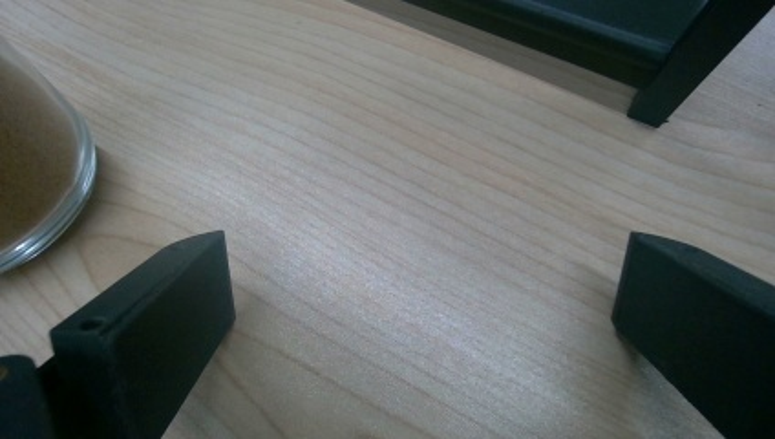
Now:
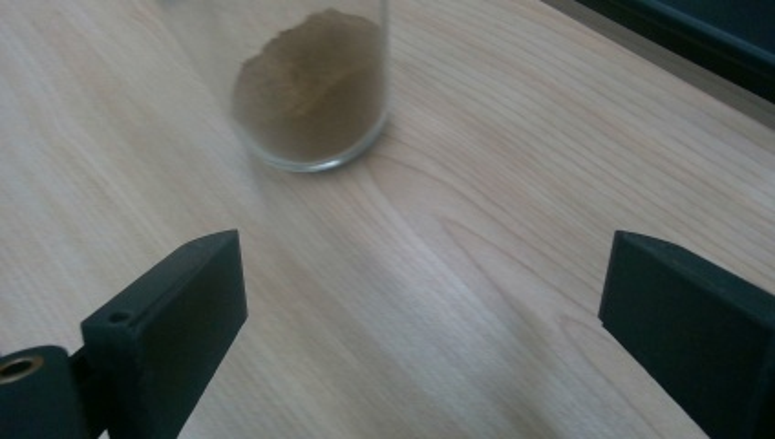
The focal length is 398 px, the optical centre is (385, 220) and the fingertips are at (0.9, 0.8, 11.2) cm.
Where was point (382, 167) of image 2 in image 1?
[102, 250]
